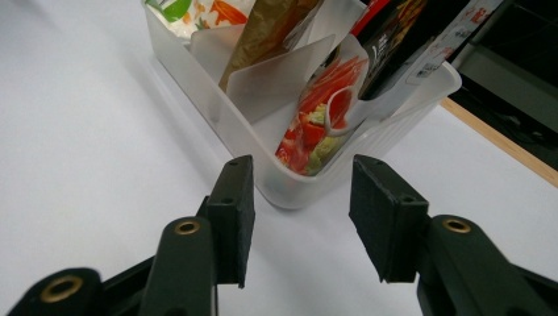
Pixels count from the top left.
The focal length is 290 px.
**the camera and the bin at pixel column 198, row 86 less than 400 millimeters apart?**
Yes

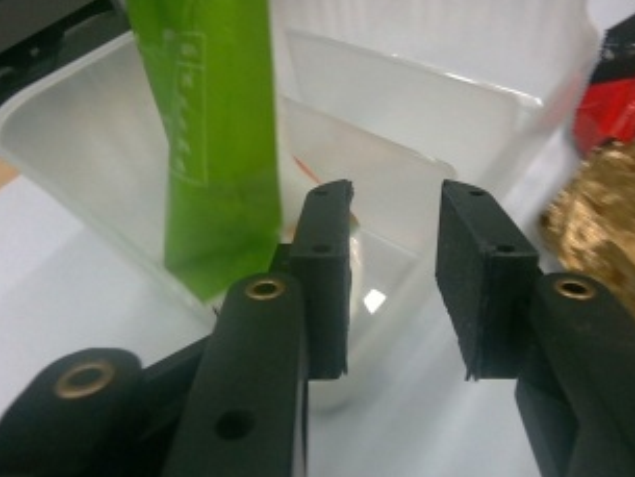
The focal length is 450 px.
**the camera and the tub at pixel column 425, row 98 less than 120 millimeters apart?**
No

